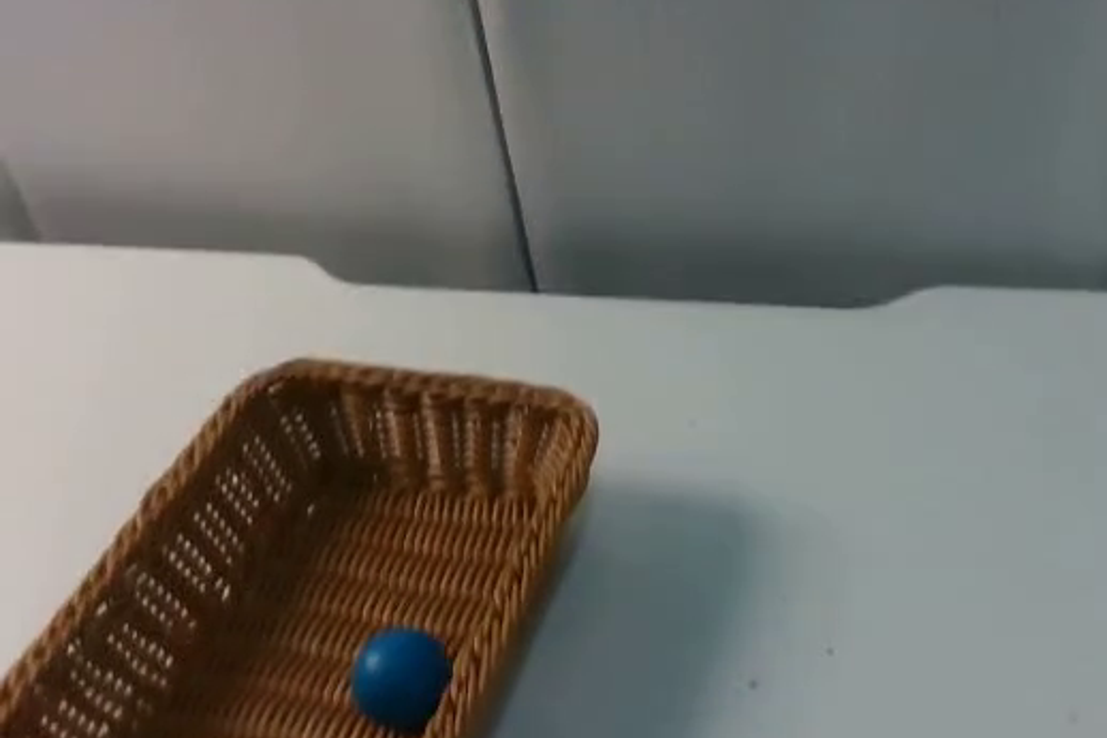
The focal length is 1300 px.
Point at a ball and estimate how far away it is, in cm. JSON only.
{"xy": [402, 679], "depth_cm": 52.3}
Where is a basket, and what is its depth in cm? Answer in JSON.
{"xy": [428, 383], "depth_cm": 62.8}
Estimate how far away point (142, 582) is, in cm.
56.2
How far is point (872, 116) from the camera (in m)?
0.738
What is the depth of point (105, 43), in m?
0.826
